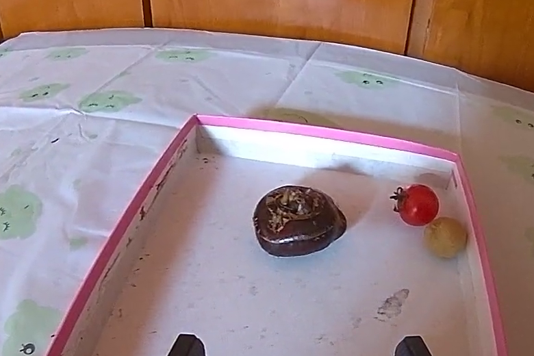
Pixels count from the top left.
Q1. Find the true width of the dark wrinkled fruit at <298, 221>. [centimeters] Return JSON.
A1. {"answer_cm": 4.8}

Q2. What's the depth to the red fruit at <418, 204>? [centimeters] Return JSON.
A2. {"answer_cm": 24.1}

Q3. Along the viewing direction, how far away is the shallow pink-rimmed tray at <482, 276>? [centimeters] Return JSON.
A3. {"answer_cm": 19.7}

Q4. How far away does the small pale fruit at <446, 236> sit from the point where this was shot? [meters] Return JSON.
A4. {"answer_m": 0.227}

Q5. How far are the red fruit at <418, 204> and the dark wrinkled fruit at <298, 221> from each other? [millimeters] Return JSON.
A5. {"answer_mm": 76}

